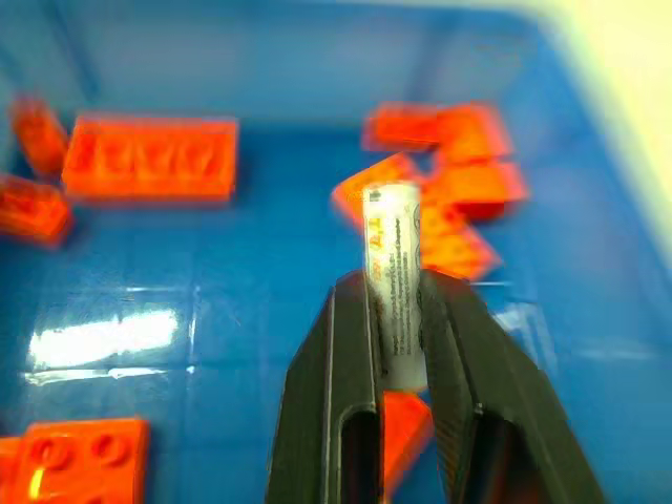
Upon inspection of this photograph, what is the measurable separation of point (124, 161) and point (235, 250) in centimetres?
5.7

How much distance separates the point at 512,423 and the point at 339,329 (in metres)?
0.030

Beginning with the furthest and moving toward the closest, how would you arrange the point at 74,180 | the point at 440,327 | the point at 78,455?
the point at 74,180 > the point at 78,455 > the point at 440,327

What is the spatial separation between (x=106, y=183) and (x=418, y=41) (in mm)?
141

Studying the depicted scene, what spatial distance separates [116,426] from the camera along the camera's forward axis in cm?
12.4

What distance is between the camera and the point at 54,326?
0.477 feet

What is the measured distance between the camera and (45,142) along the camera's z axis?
0.165 meters

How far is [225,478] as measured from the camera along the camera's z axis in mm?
128

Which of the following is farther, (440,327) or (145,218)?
(145,218)

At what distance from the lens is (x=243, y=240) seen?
167mm

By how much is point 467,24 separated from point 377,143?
0.201 ft

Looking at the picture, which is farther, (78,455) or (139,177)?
(139,177)

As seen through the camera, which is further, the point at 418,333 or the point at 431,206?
the point at 431,206

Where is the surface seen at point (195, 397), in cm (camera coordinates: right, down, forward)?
(-4.6, 4.9, 13.9)

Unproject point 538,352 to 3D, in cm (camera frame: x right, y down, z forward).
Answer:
(8.0, 3.9, 15.8)

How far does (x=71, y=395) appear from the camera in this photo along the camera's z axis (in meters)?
0.135

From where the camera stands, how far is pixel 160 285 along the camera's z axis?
0.156 metres

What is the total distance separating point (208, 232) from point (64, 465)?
8.9 cm

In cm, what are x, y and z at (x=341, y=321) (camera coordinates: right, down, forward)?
(0.2, 1.3, 7.5)

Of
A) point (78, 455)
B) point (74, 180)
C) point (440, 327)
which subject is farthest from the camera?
point (74, 180)

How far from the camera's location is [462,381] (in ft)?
0.208

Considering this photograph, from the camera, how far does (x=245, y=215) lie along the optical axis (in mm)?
171

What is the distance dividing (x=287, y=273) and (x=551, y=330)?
0.102 metres
